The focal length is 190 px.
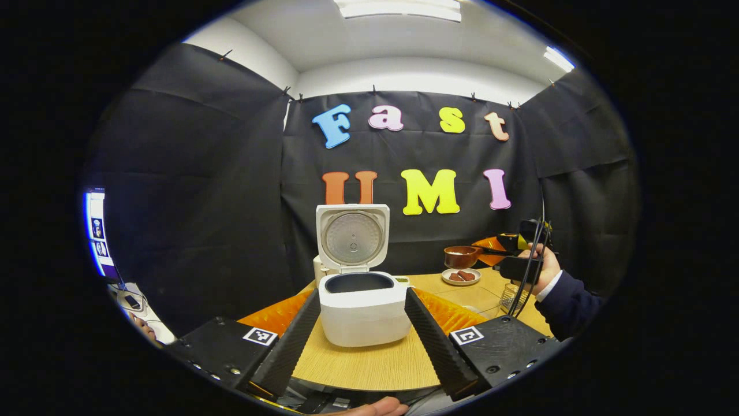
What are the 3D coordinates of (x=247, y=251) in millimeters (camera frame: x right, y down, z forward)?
(-608, 231, 745)

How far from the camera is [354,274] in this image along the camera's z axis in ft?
1.84

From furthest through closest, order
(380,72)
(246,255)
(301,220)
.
(380,72), (301,220), (246,255)

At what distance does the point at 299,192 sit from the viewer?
1.01 m

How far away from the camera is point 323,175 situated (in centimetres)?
103.8

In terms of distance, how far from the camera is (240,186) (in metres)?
0.73

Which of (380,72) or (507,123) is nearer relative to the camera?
(507,123)

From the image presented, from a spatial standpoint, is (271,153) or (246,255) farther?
(271,153)

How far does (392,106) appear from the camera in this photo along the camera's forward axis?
104.0 centimetres

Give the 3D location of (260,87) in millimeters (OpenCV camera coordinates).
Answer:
(-669, -851, 715)

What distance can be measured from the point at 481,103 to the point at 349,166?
3.870ft

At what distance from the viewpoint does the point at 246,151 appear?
74.7 centimetres

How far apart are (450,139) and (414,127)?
9.66 inches

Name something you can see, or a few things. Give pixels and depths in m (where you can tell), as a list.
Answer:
- rice cooker (364, 309): 0.295 m
- small plate (461, 277): 0.752 m
- wooden table (370, 364)

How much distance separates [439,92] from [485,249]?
1.33 m

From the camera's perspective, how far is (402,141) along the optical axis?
41.25 inches

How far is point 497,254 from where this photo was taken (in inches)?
11.20

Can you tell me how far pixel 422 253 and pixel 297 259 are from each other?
73.5 centimetres
